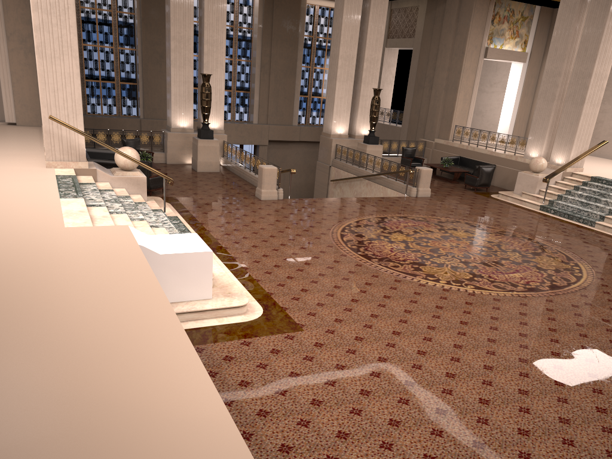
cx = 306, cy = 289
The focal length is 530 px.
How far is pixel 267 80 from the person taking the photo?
24.2 m

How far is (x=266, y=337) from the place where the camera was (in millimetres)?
6440

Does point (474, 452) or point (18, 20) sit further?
point (18, 20)

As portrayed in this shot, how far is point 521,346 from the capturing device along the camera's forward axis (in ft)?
22.3

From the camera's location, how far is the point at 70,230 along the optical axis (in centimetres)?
653

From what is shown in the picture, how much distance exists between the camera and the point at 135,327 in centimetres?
433

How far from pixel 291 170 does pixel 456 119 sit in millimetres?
10171

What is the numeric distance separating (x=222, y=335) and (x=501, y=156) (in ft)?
49.2

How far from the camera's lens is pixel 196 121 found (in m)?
23.5

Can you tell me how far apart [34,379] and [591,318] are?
7485 mm

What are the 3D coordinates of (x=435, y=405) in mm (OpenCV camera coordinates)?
(1321, 1180, 5376)

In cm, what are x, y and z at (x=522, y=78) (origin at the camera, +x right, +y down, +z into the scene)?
(904, -884, 2203)

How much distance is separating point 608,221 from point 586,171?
12.0ft

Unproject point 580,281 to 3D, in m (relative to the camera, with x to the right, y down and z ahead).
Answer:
(4.94, -0.15, 9.47)

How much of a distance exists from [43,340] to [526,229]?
455 inches

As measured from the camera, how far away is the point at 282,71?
24.3 metres

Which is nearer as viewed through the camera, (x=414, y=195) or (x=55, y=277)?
(x=55, y=277)

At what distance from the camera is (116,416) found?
323cm

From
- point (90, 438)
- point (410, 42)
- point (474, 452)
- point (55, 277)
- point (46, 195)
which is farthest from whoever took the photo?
point (410, 42)

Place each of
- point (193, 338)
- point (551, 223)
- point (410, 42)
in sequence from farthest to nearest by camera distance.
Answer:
point (410, 42) > point (551, 223) > point (193, 338)

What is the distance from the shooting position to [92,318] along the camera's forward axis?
4399 millimetres

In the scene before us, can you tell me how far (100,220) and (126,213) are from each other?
0.99 metres

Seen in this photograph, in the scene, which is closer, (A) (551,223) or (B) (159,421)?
(B) (159,421)
